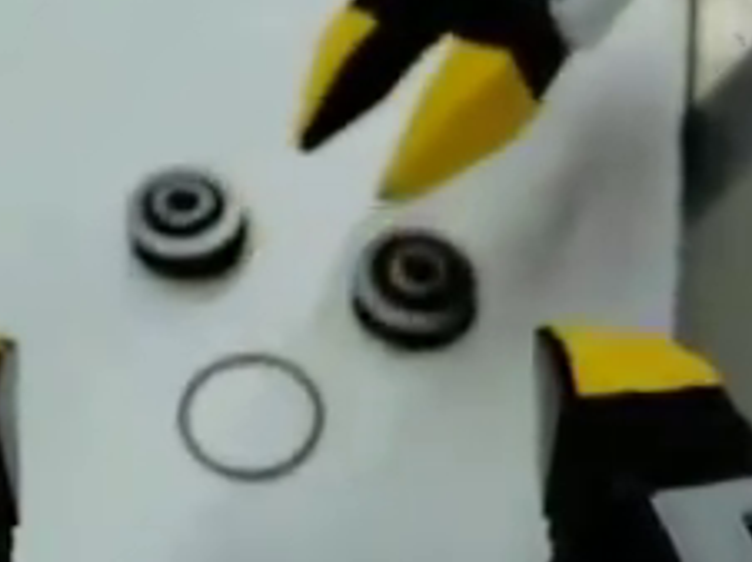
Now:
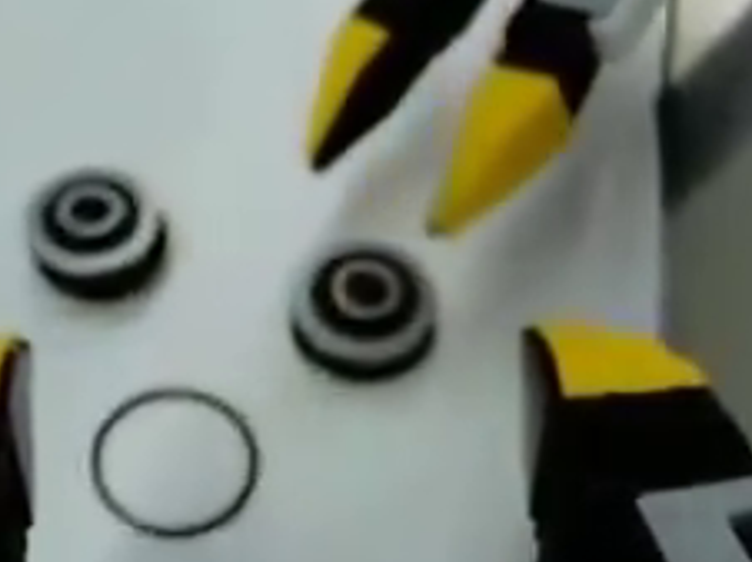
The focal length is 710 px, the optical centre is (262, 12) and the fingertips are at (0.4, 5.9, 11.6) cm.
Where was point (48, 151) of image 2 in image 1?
[121, 157]
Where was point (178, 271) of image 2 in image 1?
[256, 253]
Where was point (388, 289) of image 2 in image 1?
[436, 269]
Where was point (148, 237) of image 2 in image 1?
[233, 225]
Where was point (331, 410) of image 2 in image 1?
[386, 373]
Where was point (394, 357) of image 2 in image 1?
[442, 328]
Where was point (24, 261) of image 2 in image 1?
[124, 245]
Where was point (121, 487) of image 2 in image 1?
[206, 437]
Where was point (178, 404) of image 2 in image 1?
[254, 367]
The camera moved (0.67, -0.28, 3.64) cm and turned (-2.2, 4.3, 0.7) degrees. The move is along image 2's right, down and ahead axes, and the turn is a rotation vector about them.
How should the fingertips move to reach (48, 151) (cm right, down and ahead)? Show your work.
Match in image 1: (121, 157)
Lens distortion: too large to triangulate
Estimated depth ≈ 24.9 cm
Right of the camera ≈ -7.9 cm
Down from the camera ≈ 5.1 cm
From the fingertips = (right, down, depth) - fingertips = (-7.9, 5.1, 24.9) - (0.4, 5.9, 11.6) = (-8.3, -0.8, 13.3) cm
Is that point where the fingertips would close? no
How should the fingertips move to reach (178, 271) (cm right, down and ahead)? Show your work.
Match in image 1: (256, 253)
Lens distortion: small
Without the rotation = (256, 253) rotated by (2.2, -4.3, -0.7) degrees = (206, 224)
Parallax in y = 224 - 271 = -47 px
Pixels from centre = 224 - 12 = 212 px
Depth = (focal length × move down - pixels from centre × move ahead) / parallax = (710 × (-0.28) - 212 × 3.64) / (-47) = (-198.8 - 771.68) / (-47) = -970.48 / (-47) = 20.6 cm
Right of the camera ≈ -2.6 cm
Down from the camera ≈ 7.9 cm
From the fingertips = (right, down, depth) - fingertips = (-2.6, 7.9, 20.6) - (0.4, 5.9, 11.6) = (-3.0, 2.0, 9.0) cm
Is that point where the fingertips would close? no
